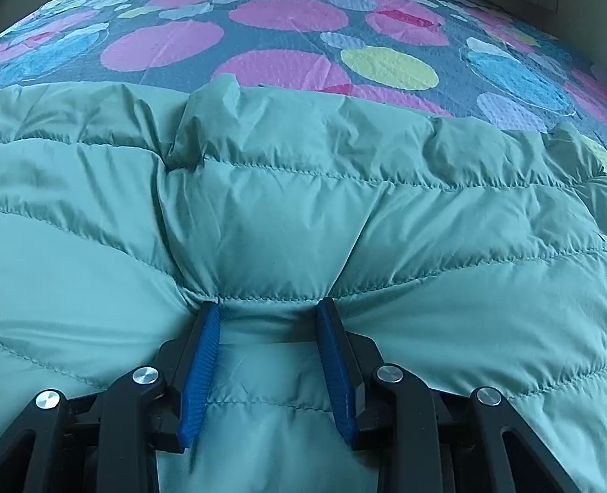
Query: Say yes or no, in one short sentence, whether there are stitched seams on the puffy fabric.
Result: Yes, stitched seams run across the puffy fabric.
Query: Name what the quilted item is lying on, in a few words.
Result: A fabric with colourful ovals
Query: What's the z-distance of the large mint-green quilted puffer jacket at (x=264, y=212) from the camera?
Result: 0.118 metres
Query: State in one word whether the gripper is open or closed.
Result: Open
